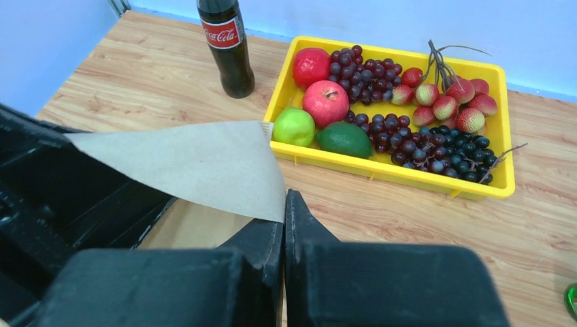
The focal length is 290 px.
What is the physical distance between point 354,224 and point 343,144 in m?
0.124

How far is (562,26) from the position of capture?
452 millimetres

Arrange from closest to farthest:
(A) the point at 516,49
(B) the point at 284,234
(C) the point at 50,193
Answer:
1. (B) the point at 284,234
2. (C) the point at 50,193
3. (A) the point at 516,49

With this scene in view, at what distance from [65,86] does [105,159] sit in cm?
64.6

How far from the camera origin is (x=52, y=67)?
0.617 meters

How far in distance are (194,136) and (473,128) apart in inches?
17.99

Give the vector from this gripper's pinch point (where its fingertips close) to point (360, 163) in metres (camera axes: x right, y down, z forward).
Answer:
(0.114, -0.015, 0.275)

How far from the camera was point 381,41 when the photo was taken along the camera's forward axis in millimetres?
574

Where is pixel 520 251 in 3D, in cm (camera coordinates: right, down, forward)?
(34.0, 13.0, 41.8)

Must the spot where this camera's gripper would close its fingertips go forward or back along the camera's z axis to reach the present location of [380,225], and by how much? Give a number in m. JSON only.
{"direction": "forward", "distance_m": 0.295}

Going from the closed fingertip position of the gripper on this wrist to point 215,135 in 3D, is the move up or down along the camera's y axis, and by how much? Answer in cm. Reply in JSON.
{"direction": "up", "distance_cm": 3.0}

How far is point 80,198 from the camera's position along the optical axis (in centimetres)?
12.1

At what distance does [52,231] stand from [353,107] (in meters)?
0.498

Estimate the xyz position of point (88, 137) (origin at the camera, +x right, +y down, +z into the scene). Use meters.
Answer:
(-0.082, -0.010, 0.120)

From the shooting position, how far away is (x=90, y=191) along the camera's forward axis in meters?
0.124

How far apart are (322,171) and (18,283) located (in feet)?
1.380

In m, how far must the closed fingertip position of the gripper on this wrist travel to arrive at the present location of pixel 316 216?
0.318

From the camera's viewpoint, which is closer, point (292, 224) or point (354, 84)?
point (292, 224)

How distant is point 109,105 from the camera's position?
1.891 feet

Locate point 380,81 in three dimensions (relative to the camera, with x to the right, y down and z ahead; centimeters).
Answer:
(16.7, -14.1, 51.1)

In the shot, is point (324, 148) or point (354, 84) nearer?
point (324, 148)

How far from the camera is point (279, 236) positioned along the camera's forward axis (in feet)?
0.288

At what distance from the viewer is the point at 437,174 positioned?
1.431 feet

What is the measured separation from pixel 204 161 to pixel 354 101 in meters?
0.443

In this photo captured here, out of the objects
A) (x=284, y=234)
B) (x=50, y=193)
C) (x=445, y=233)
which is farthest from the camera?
(x=445, y=233)

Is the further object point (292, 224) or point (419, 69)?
point (419, 69)

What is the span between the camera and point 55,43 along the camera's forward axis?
0.612m
